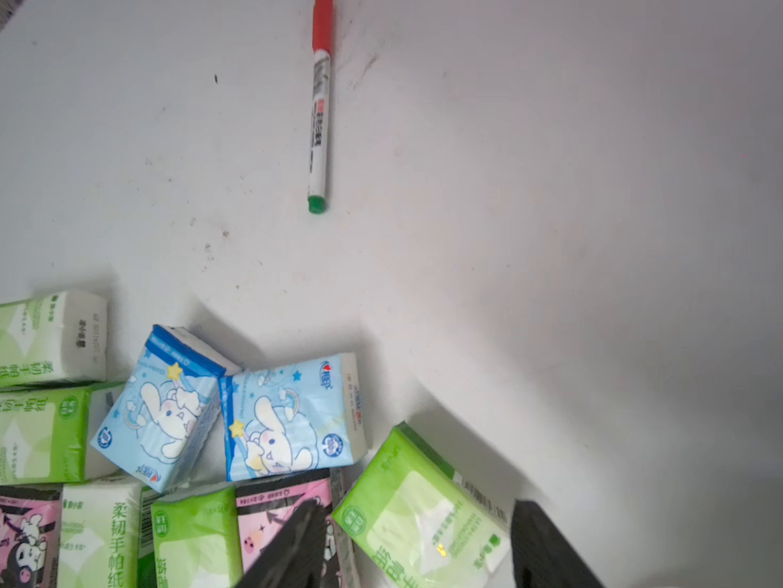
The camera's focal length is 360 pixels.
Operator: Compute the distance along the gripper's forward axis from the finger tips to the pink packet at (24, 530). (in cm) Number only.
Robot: 7.0
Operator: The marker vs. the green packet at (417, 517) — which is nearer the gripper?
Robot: green packet
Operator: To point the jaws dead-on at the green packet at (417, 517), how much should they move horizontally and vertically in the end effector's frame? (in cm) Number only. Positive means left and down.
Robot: -0.3, +6.2
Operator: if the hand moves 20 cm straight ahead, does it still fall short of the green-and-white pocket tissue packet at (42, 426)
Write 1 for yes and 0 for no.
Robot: 0
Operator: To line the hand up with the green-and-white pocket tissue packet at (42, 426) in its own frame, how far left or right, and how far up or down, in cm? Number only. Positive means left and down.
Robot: +22.2, +6.3
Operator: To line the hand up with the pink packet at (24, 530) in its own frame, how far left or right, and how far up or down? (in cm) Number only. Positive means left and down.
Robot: +22.6, +10.9
